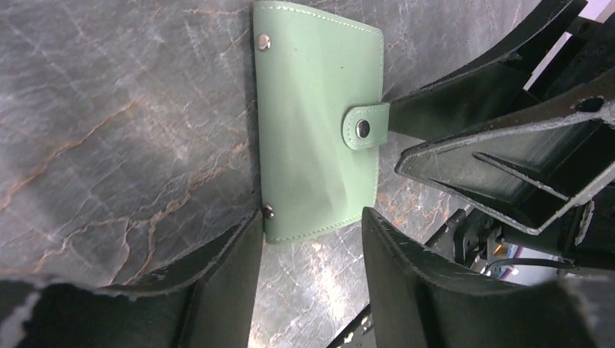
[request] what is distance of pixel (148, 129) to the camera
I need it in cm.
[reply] roughly 11.8 cm
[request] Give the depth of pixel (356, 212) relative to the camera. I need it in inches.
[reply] roughly 7.2 in
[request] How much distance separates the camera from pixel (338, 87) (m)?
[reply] roughly 0.155 m
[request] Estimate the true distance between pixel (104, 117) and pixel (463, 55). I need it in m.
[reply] roughly 0.260 m
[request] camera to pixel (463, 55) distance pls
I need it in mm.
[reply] roughly 261 mm
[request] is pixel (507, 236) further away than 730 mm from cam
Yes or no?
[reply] no
